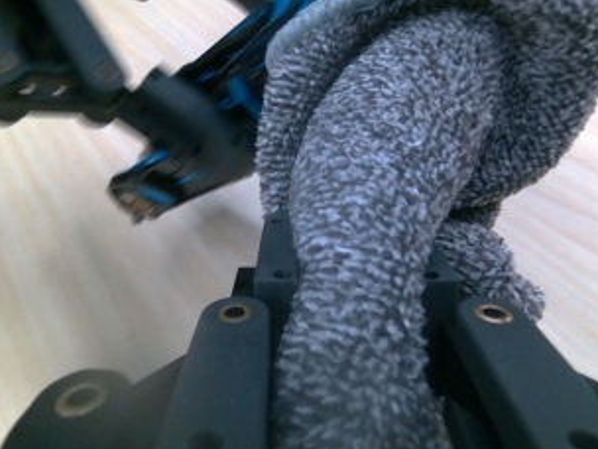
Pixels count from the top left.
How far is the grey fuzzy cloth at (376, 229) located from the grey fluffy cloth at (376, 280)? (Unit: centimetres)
0.9 cm.
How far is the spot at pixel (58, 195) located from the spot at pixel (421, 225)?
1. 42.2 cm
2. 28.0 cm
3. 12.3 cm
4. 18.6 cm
2
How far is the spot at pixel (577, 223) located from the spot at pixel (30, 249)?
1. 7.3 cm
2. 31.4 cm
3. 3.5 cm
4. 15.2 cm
2
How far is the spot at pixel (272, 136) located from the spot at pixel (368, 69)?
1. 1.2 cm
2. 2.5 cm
2
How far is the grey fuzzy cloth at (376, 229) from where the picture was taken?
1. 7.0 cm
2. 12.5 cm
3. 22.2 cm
1
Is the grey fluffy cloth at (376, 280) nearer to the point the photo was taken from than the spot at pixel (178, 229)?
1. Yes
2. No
1
